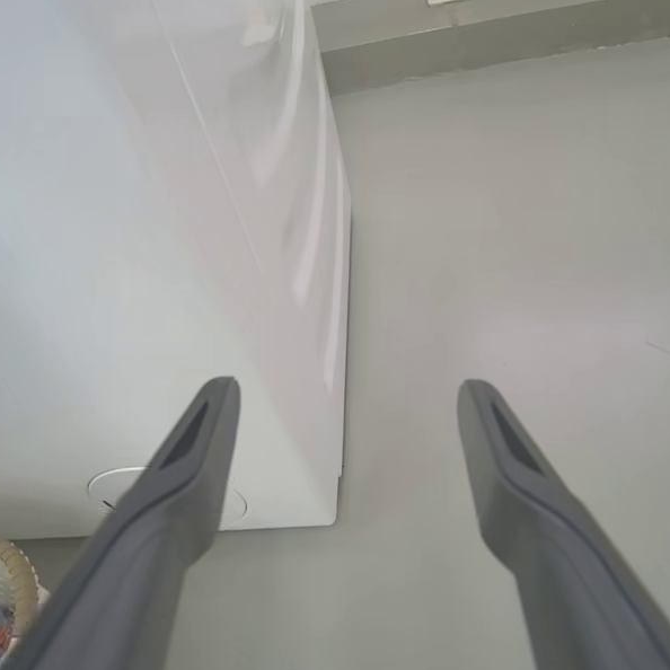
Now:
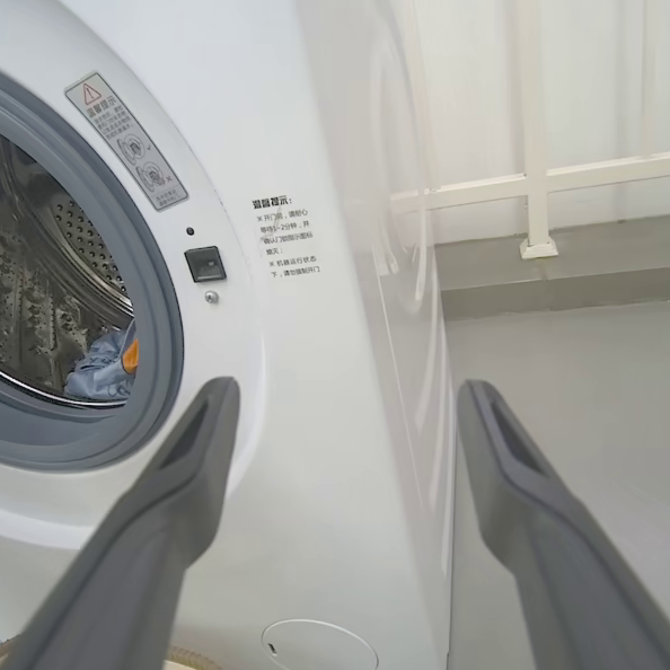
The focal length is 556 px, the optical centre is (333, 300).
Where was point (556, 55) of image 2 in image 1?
out of view
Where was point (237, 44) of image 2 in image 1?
out of view
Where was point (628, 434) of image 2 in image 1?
[552, 203]
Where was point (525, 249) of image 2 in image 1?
out of view
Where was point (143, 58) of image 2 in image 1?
out of view
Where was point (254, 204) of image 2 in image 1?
out of view
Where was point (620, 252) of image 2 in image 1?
out of view
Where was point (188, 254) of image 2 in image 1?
out of view
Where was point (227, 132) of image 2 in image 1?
out of view
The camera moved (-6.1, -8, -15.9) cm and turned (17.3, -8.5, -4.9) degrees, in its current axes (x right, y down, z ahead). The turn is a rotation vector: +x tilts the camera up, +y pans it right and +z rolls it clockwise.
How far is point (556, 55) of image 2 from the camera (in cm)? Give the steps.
Match in image 1: out of view, so can't triangulate
Estimated depth ~ 87.8 cm
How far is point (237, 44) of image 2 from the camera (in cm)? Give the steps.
Match in image 1: out of view, so can't triangulate
Estimated depth ~ 25.1 cm
